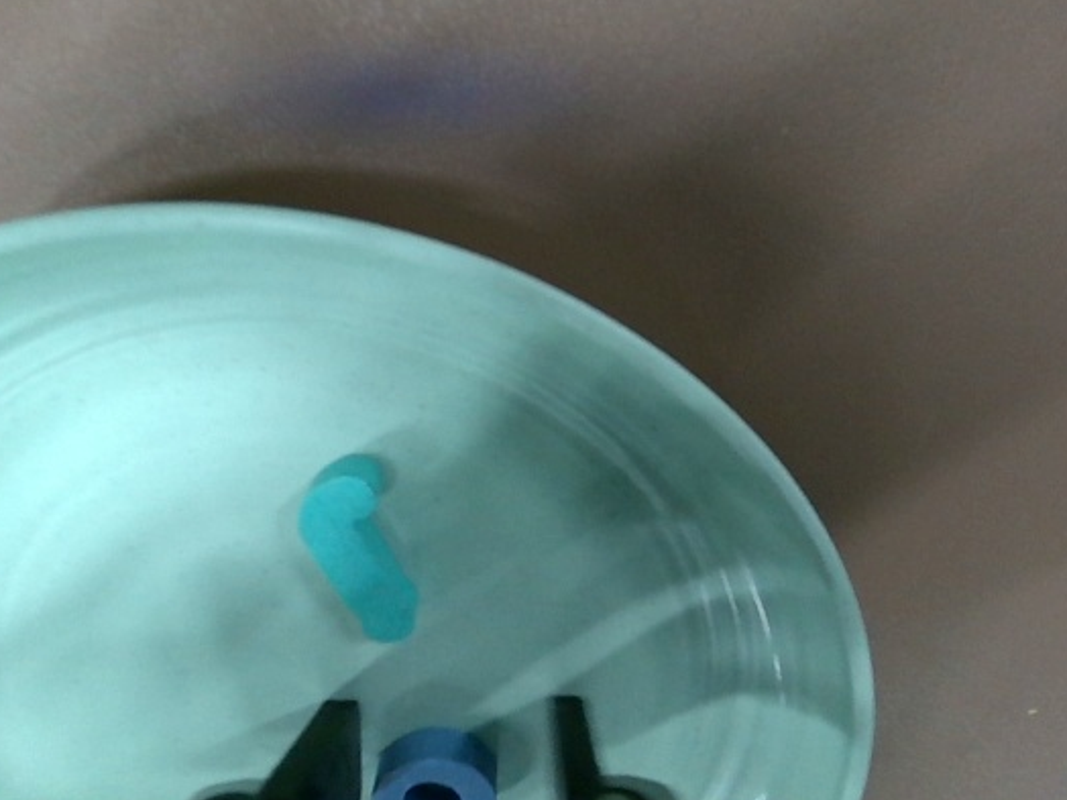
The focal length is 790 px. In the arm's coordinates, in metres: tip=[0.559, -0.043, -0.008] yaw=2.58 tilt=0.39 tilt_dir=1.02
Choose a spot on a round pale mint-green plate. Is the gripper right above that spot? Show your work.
Round pale mint-green plate: pixel (96, 402)
Where the gripper would land: (449, 738)
Gap right in the image ≈ -0.048 m
Gap up in the image ≈ 0.083 m
Image right, in the arm's axes = (cos(yaw), sin(yaw)) = (cos(2.58), sin(2.58)) = (-0.846, 0.533)
Image up, in the arm's axes = (-sin(yaw), cos(yaw)) = (-0.533, -0.846)
Move = gap right × image right + gap up × image up = -0.048 × (-0.846, 0.533) + 0.083 × (-0.533, -0.846) = (-0.004, -0.096) m
New position = tip + move = (0.559, -0.043) + (-0.004, -0.096) = (0.555, -0.139) m
Distance to move = √((-0.004)² + (-0.096)²) = 0.096 m
Lined up (within 0.02 m)? 0.096 ≥ 0.02, so no
